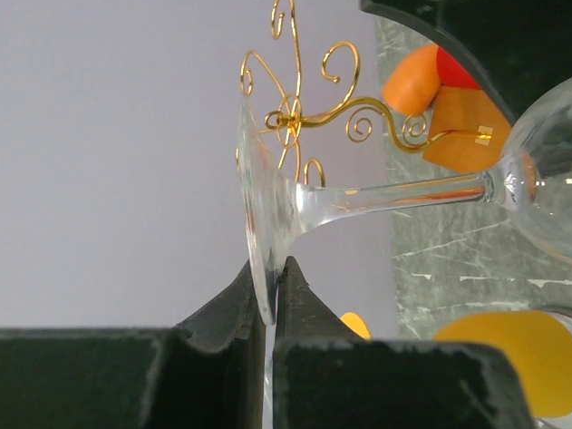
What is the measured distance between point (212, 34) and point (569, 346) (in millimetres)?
645

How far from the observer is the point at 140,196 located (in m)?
0.597

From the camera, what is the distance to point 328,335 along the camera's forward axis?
0.076 m

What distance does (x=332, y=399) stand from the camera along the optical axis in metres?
0.031

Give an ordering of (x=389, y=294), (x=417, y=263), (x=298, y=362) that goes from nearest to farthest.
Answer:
(x=298, y=362)
(x=417, y=263)
(x=389, y=294)

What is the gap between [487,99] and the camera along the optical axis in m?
0.535

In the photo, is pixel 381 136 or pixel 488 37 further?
pixel 381 136

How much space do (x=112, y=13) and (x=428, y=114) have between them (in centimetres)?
53.0

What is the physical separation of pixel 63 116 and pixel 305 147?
38.8 centimetres

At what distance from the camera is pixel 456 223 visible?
2.006ft

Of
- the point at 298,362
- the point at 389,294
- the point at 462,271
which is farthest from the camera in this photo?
the point at 389,294

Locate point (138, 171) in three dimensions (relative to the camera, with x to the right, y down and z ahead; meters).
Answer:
(-0.225, -0.065, 0.598)

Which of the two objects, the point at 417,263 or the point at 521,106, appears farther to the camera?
the point at 417,263

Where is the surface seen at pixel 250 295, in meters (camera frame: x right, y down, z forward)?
(-0.009, 0.020, 0.099)

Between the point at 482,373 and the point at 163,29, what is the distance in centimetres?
70.5

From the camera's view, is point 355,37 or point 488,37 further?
point 355,37

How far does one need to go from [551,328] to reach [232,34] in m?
0.626

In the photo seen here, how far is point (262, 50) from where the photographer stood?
69.6 centimetres

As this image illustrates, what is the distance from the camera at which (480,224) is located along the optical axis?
572mm

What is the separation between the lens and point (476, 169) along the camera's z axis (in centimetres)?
55.4

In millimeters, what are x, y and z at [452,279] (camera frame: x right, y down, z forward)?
(267, 105, 620)

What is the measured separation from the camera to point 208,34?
0.658m

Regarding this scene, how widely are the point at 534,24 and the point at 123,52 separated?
1.937 ft
